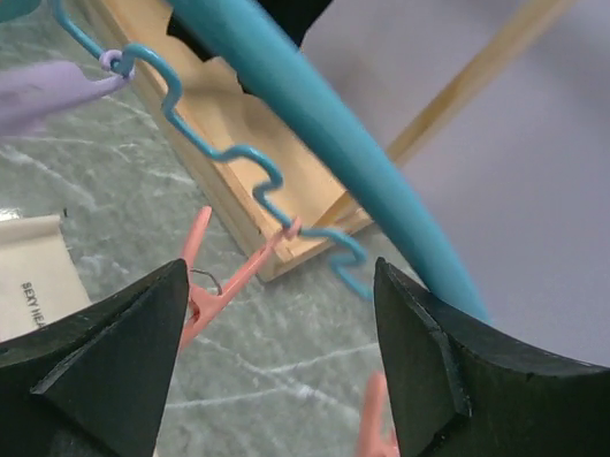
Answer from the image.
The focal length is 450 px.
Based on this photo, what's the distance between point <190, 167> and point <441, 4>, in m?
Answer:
Approximately 0.369 m
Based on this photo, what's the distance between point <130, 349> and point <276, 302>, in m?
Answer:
Approximately 0.426 m
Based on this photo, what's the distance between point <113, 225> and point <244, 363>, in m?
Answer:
Approximately 0.199 m
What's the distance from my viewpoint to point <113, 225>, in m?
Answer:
Approximately 0.472 m
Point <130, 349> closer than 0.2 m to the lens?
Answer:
Yep
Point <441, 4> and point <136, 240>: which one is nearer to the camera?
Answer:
Point <136, 240>
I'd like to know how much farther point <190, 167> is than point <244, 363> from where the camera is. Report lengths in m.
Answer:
Approximately 0.082 m
